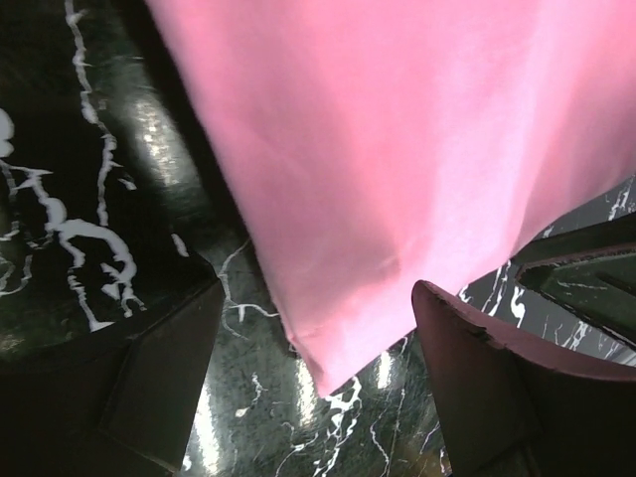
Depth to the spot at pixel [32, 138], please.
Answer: That's 10 centimetres.
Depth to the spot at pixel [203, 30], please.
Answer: That's 10 centimetres.
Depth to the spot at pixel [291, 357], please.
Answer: That's 19 centimetres.
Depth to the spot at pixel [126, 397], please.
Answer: That's 8 centimetres.
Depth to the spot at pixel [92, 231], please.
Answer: That's 12 centimetres.
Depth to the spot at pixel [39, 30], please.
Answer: That's 10 centimetres.
